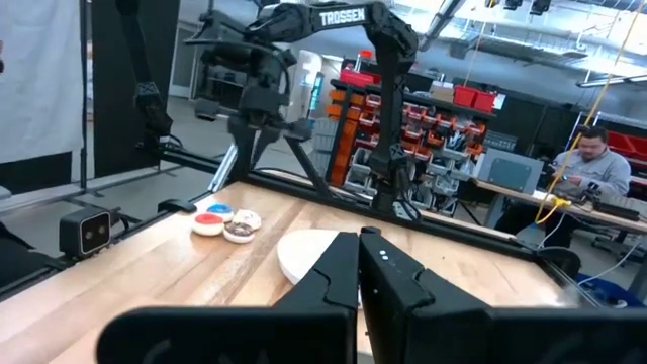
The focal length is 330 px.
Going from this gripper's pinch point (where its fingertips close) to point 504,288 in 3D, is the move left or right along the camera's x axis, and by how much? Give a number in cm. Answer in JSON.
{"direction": "right", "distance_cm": 30.4}

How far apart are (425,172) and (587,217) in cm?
103.8

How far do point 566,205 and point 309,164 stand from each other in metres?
1.980

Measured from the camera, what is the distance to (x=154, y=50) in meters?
2.596

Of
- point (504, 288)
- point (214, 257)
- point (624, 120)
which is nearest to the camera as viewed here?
point (214, 257)

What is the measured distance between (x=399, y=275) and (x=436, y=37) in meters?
4.752

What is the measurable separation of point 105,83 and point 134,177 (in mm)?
826

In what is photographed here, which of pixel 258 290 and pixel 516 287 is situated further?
pixel 516 287

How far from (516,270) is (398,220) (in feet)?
0.839

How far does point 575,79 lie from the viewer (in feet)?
12.735

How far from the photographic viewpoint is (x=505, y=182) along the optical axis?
2170 mm

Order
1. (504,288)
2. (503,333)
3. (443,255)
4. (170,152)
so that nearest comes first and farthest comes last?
(503,333) < (504,288) < (443,255) < (170,152)

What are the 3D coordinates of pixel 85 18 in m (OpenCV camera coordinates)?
(-1.485, -1.021, 2.014)

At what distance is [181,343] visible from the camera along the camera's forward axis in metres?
0.034

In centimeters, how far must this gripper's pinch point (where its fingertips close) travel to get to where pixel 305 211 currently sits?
60.9

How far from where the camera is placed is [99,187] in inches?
94.96

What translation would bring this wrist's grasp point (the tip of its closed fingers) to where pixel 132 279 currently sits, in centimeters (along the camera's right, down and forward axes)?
(-23.1, 9.1, 26.4)

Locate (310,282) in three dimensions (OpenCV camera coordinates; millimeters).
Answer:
(-3, 20, 67)

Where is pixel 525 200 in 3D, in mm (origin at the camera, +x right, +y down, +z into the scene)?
(1268, 108, 2073)

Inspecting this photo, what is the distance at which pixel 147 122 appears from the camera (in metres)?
0.815

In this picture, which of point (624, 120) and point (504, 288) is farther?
point (624, 120)

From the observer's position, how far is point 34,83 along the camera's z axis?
1.838 meters

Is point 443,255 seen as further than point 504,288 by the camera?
Yes

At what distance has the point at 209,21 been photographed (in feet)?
1.501

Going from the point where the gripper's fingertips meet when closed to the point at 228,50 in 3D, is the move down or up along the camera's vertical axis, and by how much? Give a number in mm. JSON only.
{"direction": "up", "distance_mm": 212}

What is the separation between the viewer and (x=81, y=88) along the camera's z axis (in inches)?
83.26

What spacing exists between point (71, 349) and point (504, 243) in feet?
2.620
